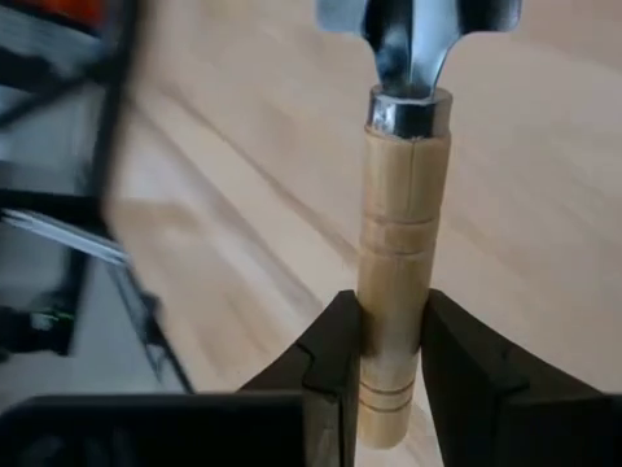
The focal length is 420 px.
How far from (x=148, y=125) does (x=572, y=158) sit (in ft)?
1.555

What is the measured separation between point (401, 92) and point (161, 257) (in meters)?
0.450

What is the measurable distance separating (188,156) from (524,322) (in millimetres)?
360

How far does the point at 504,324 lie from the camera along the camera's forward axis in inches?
7.64

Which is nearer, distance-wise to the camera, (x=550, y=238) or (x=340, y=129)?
(x=550, y=238)

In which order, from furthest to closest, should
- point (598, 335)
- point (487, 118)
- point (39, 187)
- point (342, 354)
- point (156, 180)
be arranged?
point (39, 187) → point (156, 180) → point (487, 118) → point (598, 335) → point (342, 354)

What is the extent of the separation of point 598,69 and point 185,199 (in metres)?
0.375

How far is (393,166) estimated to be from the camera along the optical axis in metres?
0.082

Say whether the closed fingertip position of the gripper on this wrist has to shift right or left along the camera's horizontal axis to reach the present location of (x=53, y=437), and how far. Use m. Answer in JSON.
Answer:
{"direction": "left", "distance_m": 0.041}

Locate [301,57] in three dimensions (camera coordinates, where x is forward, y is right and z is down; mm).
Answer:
(311, -7, -130)

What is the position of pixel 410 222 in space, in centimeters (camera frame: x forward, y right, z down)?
(8.6, 2.1, -0.2)

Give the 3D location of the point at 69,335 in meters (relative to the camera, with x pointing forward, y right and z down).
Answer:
(0.739, -0.408, 0.173)

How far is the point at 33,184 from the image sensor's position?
1.970ft

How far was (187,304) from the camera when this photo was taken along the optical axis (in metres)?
0.438

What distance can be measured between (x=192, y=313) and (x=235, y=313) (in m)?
0.079

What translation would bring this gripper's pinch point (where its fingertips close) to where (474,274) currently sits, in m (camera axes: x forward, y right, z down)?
(0.098, 0.064, 0.001)

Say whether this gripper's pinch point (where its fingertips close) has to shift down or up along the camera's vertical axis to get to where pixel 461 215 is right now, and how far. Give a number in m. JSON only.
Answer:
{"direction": "up", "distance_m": 0.029}

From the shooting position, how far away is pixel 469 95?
210 mm

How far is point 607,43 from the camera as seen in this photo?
164 millimetres

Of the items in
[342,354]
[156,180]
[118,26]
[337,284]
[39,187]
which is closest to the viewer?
[342,354]

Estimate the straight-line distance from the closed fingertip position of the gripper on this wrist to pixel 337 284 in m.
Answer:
0.172

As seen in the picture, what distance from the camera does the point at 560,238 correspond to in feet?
0.577

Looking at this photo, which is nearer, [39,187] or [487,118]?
[487,118]

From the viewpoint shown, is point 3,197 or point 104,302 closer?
point 3,197

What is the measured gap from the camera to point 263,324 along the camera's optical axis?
13.36 inches

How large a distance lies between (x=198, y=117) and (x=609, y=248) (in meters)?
0.373

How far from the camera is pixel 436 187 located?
0.277ft
